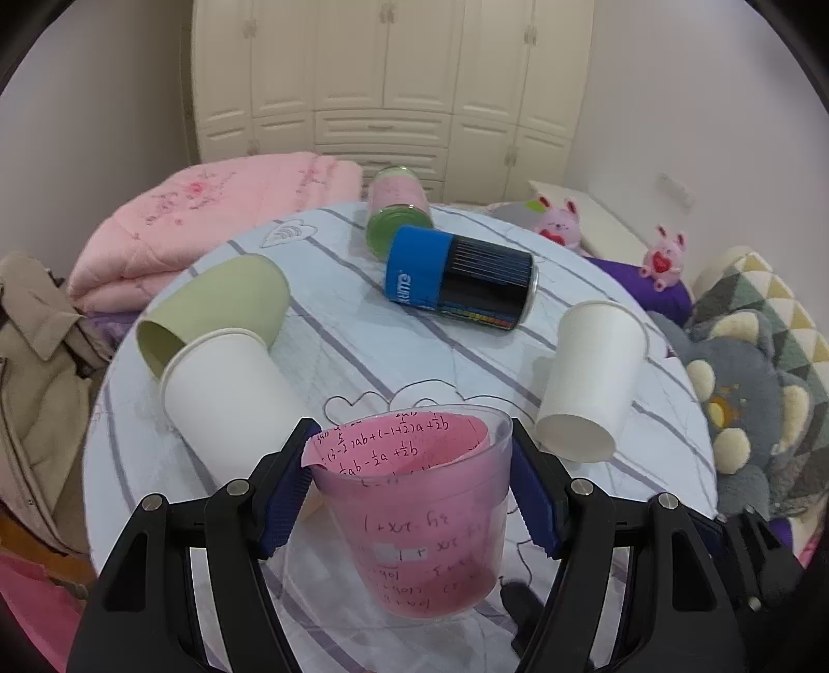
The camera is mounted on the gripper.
If the green-lidded jar tows the green cup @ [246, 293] behind it, which way is the pair heading in the image, right or left? Format: JSON
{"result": "right"}
Turn this picture upside down. Is the green cup then on the right or left of the green-lidded jar? Format: JSON
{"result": "right"}
